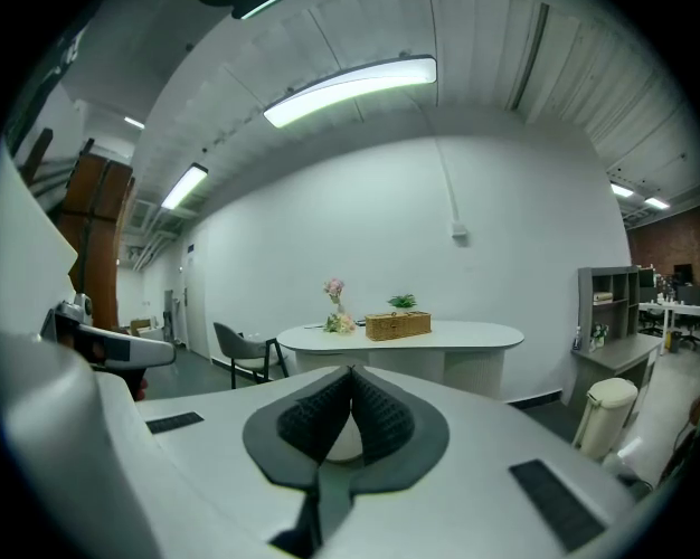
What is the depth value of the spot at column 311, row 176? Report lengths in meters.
1.5 metres.
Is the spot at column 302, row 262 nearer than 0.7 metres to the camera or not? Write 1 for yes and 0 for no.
0
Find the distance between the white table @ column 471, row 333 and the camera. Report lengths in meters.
0.7 metres.
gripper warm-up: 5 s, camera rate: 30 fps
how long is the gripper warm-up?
5 seconds
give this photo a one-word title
office
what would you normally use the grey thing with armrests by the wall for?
it's normally used for sitting on.
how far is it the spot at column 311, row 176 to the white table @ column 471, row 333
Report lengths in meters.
1.8 metres.
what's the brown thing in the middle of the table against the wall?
a wicker basket
